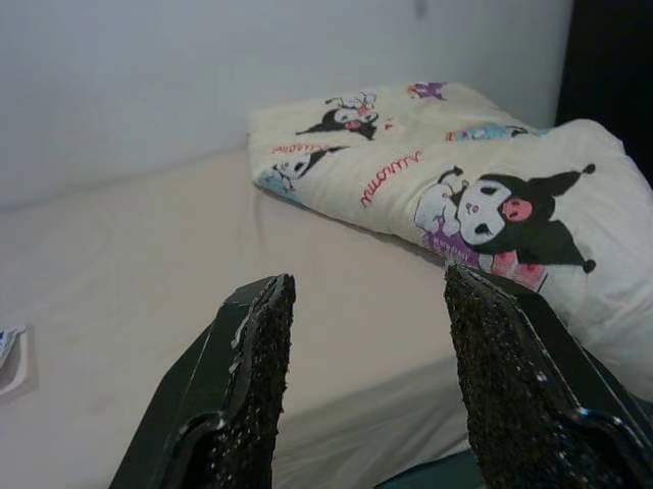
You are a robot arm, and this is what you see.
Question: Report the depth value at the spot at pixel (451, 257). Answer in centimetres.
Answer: 61.5 centimeters

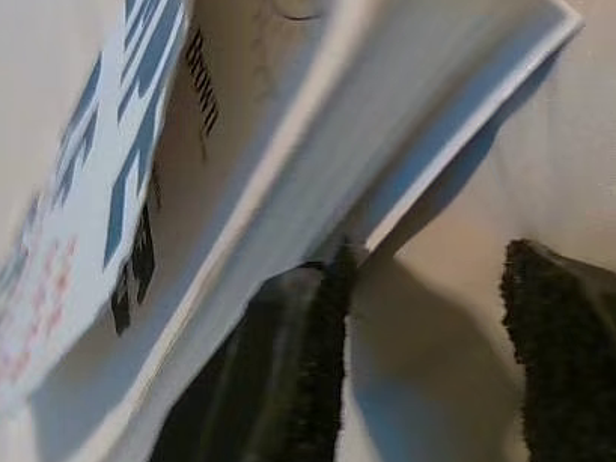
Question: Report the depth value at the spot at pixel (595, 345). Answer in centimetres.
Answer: 6.8 centimeters

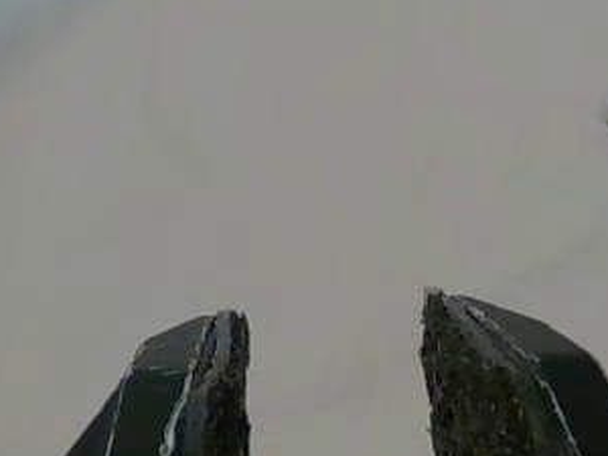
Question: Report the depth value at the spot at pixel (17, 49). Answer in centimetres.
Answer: 87.5 centimeters

